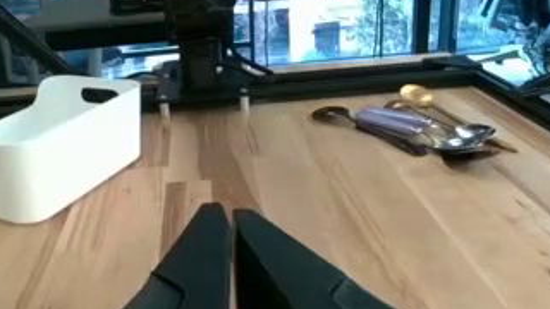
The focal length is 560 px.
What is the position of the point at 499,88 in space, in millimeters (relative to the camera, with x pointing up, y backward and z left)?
(84, -747, -277)

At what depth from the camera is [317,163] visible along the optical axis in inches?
22.87

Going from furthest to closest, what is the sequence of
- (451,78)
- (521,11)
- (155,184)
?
(521,11) > (451,78) > (155,184)

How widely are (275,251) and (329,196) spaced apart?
0.437 meters

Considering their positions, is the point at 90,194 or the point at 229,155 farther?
the point at 229,155

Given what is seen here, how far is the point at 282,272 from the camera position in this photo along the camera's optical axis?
7.8 cm

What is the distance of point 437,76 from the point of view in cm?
79.6

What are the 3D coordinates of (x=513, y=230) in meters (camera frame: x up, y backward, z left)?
(-0.058, -0.463, -0.180)

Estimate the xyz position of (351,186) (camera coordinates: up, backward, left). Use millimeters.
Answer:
(-29, -536, -68)

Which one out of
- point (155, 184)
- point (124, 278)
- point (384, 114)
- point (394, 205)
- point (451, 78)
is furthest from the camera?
point (451, 78)

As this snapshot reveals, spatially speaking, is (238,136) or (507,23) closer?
(238,136)

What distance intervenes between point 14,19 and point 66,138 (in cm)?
29.9

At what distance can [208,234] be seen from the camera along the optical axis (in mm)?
90

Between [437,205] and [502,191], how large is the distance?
65 mm

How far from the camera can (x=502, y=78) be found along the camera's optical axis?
0.767 metres

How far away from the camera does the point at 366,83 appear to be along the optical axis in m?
0.788

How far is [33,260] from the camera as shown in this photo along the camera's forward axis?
425mm

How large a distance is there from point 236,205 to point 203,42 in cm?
30.2

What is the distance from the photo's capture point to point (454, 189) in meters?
0.526

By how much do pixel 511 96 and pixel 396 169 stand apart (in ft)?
0.773

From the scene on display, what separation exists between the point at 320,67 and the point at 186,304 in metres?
0.832

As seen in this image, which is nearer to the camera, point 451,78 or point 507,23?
point 451,78

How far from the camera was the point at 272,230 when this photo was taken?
3.71 inches
